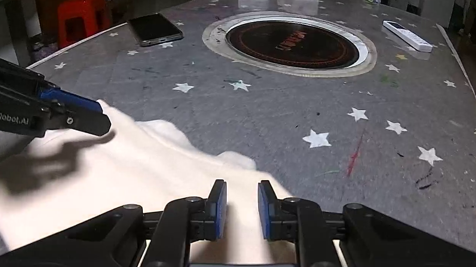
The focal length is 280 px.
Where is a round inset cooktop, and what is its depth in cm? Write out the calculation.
Location: (294, 44)
Edges: (226, 34), (359, 53)
Span in the image = √((359 − 226)² + (53 − 34)²) = 134 px
True span ≈ 24.0 cm
Depth = focal length × true span / span in the image = 280 × 24.0 / 134 = 50.1 cm
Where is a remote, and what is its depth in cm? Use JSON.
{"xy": [407, 35], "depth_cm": 53.2}
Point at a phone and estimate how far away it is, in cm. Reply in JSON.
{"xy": [152, 29], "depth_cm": 48.8}
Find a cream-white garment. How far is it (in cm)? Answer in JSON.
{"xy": [70, 176], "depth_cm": 18.9}
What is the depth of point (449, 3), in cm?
313.1
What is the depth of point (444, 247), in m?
0.053
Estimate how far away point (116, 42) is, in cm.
46.3
